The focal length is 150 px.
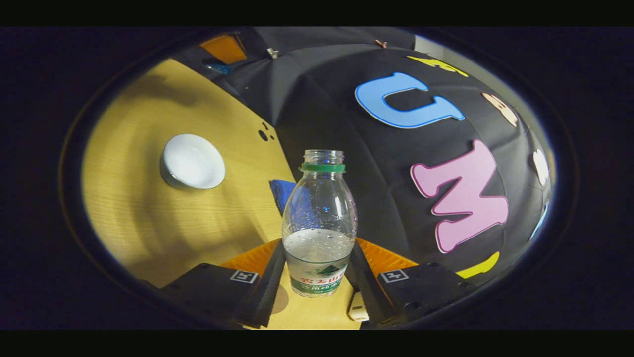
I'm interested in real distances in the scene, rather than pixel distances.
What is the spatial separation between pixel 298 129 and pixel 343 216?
0.493m

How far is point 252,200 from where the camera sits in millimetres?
245

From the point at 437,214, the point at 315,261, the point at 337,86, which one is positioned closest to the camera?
the point at 315,261

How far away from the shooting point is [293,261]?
11.4 cm

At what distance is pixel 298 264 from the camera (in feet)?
0.365

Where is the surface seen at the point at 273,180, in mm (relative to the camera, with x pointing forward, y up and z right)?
(332, 25, -101)

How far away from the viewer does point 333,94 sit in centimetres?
43.2

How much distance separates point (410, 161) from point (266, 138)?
45.0cm

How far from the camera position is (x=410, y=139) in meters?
0.356

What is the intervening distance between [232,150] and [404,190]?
1.437ft

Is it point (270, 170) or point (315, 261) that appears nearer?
point (315, 261)

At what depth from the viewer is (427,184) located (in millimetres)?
340

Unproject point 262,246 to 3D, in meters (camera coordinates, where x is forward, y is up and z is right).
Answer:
(0.123, -0.058, -0.051)

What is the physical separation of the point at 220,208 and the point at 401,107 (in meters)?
0.550

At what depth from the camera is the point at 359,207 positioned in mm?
427

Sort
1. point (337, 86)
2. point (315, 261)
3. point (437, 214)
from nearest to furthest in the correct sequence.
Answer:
point (315, 261)
point (437, 214)
point (337, 86)

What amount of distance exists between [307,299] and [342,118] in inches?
22.31

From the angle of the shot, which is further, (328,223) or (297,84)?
(297,84)

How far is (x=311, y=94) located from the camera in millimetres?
444

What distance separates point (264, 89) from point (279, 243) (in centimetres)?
61.8

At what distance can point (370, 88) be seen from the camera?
0.374m

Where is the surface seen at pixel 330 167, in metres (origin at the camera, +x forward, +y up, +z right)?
(0.107, 0.018, 0.009)
